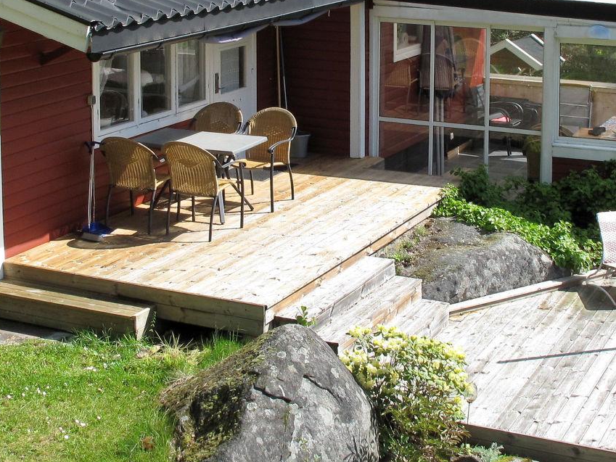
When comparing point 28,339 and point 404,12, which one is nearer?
point 28,339

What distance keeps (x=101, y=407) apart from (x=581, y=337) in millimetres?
4096

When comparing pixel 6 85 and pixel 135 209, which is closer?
pixel 6 85

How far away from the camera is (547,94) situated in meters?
12.8

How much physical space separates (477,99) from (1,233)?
6.19 m

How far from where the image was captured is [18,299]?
914cm

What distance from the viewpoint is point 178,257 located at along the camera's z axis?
974 cm

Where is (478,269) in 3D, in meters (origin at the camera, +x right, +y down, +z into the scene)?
(1.51, 0.33, 10.55)

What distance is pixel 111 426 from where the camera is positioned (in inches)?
293

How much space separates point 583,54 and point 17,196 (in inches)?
255

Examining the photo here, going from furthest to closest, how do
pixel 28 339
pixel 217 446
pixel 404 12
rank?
pixel 404 12, pixel 28 339, pixel 217 446

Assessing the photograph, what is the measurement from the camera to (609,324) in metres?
10.1

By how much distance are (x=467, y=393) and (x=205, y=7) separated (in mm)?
3788

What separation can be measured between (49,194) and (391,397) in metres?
3.83

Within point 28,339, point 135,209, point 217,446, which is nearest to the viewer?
point 217,446

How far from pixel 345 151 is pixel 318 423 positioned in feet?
23.2

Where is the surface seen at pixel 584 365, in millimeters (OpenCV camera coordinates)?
(2103, 1013, 9121)

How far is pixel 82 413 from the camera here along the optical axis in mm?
7585

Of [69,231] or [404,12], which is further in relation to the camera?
[404,12]

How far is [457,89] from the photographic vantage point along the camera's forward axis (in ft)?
44.6

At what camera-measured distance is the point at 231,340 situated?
8597 millimetres

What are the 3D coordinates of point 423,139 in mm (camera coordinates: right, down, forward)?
(1374, -1093, 14042)

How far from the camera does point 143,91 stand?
11186mm
